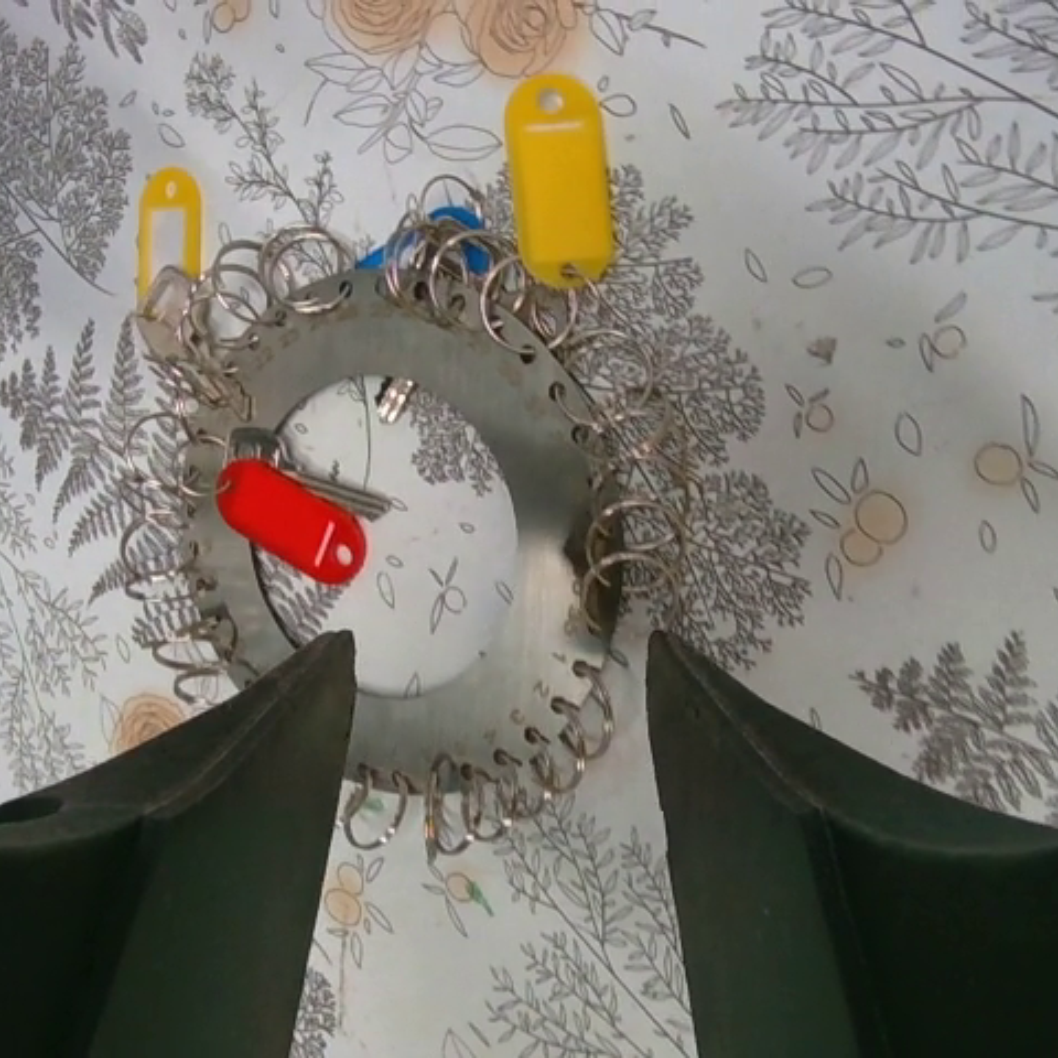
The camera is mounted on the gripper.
Input: What's the span of the yellow key at [556, 148] along its longest direction?
Output: About 1.9 inches, I think.
Input: the depth at the red tag at [267, 505]?
Output: 9.5 inches from the camera.
Input: Planning a pinch grasp on the red tag at [267, 505]: how wide is it?
Output: Just about 0.8 inches.
Input: For a two-finger grasp, how wide is the yellow key at [556, 148]?
Output: Looks like 0.8 inches.
Input: Checking: how far is the yellow key at [556, 148] from my camera right now?
Output: Around 7.7 inches.
Input: Please tell me the depth of the long yellow tag at [168, 192] as seen from the camera.
Output: I'd estimate 10.0 inches.
Input: Straight-line distance, the long yellow tag at [168, 192] to the red tag at [267, 505]?
Output: Close to 3.9 inches.
